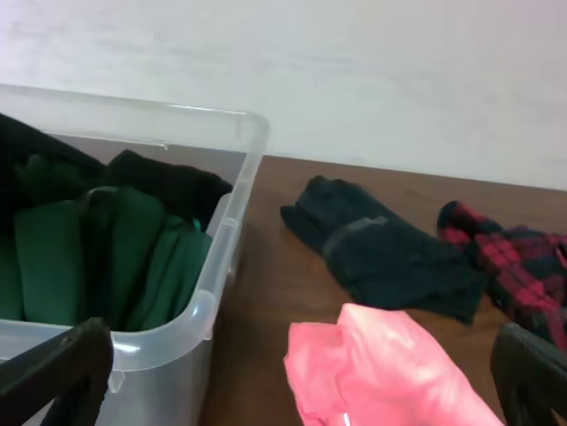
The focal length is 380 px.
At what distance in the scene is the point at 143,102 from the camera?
36.6cm

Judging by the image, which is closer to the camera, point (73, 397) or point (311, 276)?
point (73, 397)

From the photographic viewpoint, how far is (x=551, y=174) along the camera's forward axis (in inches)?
23.75

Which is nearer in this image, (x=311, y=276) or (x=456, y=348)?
(x=456, y=348)

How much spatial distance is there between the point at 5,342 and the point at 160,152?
0.835ft

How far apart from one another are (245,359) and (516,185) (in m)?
0.544

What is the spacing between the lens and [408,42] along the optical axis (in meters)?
0.529

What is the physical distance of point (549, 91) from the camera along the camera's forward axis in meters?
0.547

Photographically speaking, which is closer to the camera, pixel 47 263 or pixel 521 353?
pixel 521 353

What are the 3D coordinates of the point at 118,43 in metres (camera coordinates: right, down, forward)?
(-0.234, -0.241, 0.552)

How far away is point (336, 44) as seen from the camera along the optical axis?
0.537 meters

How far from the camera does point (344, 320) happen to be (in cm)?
27.9

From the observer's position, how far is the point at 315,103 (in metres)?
0.578

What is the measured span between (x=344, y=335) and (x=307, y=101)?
0.403 meters

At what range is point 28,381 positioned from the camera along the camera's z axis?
70 millimetres

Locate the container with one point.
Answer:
(227,256)

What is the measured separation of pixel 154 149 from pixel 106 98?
0.204 feet

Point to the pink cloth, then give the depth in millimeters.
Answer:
[386,367], 249 millimeters

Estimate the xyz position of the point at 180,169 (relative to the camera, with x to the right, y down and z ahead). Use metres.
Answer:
(-0.090, -0.038, 0.340)

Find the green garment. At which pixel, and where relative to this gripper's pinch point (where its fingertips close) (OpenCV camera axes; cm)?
[104,256], offset (-10.5, -1.0, 12.5)
